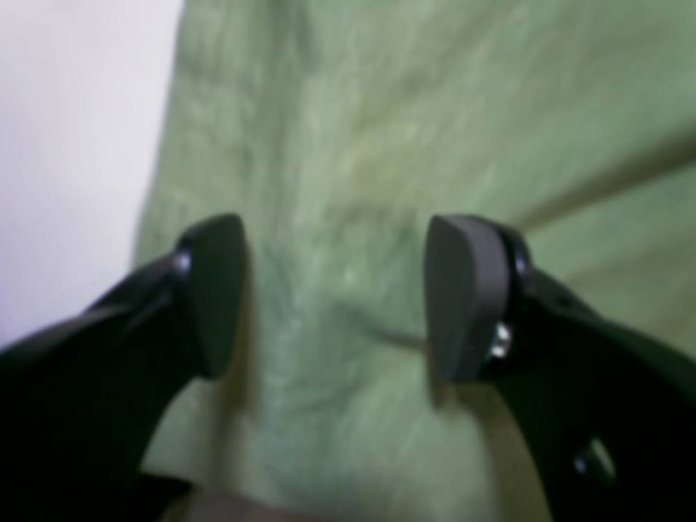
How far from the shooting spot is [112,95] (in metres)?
0.142

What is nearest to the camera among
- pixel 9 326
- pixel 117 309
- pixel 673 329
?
pixel 117 309

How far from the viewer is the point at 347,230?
11.8 centimetres

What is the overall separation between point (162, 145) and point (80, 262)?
56 mm

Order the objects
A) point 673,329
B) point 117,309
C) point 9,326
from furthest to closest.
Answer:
point 9,326, point 673,329, point 117,309

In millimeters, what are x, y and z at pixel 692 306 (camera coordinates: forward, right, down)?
(108, 94, 12)

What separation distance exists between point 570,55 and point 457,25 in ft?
0.112

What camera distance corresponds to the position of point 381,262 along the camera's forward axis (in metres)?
0.118

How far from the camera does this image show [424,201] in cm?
11.8

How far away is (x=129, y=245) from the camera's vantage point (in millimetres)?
144

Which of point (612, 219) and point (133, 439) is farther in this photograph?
point (612, 219)

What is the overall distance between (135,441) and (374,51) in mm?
113

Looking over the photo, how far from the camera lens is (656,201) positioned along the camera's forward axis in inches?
4.49

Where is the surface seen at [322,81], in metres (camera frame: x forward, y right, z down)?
(0.116, -0.007, -0.053)

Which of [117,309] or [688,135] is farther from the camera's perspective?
[688,135]

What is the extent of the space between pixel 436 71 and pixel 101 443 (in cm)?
11.9

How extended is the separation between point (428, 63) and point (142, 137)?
10.2 centimetres

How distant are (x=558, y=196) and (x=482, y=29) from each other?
55mm

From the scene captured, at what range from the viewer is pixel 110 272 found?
146 mm

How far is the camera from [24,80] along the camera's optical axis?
148mm

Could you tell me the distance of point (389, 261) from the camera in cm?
11.8

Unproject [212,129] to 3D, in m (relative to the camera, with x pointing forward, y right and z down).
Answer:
(0.127, -0.044, -0.043)
